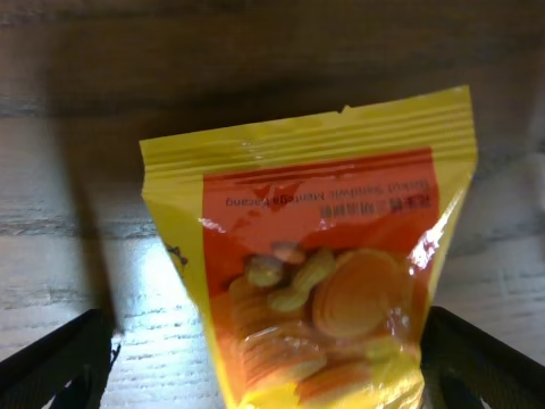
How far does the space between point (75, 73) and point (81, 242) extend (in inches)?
1.55

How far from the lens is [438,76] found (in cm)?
8.4

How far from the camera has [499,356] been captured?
6.8cm

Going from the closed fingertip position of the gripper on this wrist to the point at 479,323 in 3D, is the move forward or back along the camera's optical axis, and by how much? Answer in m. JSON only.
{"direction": "forward", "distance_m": 0.022}

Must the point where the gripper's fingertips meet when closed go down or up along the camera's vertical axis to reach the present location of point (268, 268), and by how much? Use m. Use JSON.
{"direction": "up", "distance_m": 0.022}

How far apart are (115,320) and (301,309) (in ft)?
0.180

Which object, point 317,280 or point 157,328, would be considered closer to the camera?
point 317,280

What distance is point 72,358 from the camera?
7.5 centimetres

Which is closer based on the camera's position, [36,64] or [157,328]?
[36,64]

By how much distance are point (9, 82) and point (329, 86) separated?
6.6 centimetres

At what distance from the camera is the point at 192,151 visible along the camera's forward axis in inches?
2.96

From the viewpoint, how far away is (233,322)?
77 millimetres

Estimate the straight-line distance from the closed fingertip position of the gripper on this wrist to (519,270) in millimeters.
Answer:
79

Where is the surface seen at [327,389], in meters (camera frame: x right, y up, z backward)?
(0.012, -0.042, -0.084)

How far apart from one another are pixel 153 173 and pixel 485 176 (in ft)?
0.268

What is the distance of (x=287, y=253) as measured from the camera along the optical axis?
72mm

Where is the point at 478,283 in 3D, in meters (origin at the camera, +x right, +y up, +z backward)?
(0.061, -0.023, -0.110)

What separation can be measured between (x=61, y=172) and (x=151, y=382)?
67 millimetres

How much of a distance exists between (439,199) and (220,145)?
44 mm

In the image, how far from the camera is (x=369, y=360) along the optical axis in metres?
0.082

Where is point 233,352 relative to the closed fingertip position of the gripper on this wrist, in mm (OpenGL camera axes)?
(-5, 2, 15)

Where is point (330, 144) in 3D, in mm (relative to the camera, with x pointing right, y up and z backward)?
(11, 11, -71)

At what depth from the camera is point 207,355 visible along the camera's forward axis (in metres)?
0.107

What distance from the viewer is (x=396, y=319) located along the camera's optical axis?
79 mm
